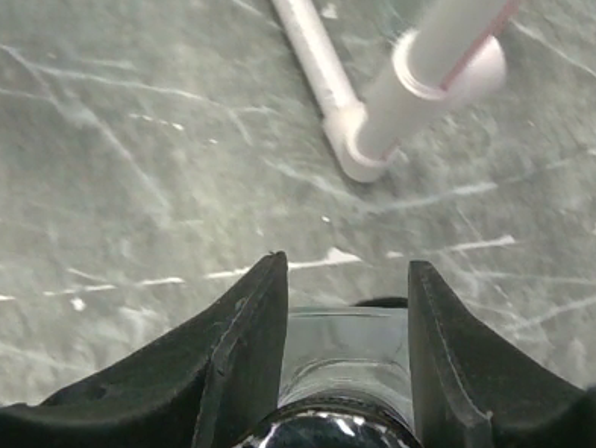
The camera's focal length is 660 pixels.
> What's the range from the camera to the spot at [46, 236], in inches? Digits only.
16.9
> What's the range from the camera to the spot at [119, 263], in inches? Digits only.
16.9
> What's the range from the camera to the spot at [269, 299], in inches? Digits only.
4.7
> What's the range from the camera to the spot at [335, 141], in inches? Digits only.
17.0
